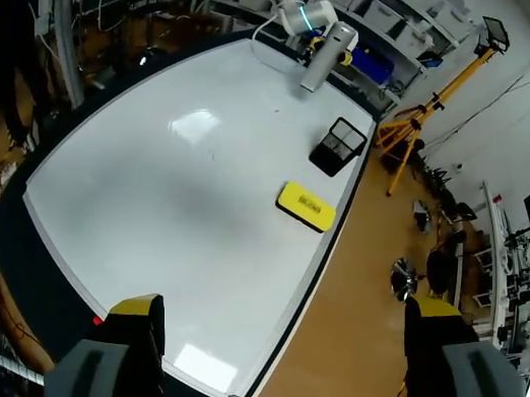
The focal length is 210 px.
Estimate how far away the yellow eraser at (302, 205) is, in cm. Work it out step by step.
True size: about 11.3 cm
Edge pixels: (281, 191), (332, 224)
Apparent size = sqrt((332 - 281)^2 + (224 - 191)^2) = 61 px
Depth = focal length * true size / apparent size = 210 * 11.3 / 61 = 38.9 cm
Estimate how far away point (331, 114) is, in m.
0.583
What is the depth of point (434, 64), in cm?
113.5
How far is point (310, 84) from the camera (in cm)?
44.2
